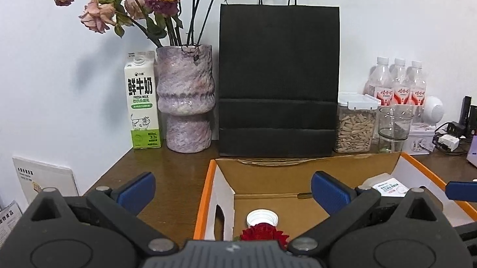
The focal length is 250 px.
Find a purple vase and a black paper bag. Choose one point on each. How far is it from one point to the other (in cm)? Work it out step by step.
Purple vase: at (185, 80), depth: about 49.5 cm
Black paper bag: at (278, 53), depth: about 48.4 cm
Offset in the image plane: about 19.7 cm
Depth offset = 49.5 - 48.4 = 1.1 cm
Total distance = sqrt(offset in the image plane^2 + depth offset^2) = sqrt(19.7^2 + 1.1^2) = 19.7 cm
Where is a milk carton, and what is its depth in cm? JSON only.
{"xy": [140, 79], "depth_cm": 53.1}
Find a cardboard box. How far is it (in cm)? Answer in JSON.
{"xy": [238, 187], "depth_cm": 37.3}
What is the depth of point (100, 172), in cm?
72.9
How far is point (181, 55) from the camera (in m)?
0.482
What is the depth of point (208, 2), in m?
0.560
